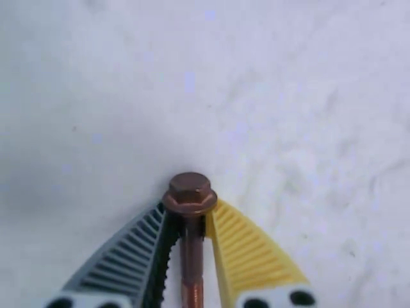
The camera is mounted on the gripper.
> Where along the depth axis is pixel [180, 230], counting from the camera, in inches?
Its depth is about 4.4 in.
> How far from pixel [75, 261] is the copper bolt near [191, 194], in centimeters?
Approximately 6.4 cm.
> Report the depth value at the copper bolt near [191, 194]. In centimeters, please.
It's 10.3 cm away.
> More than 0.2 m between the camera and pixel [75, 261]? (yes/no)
No.
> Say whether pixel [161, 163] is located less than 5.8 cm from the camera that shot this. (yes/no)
No.
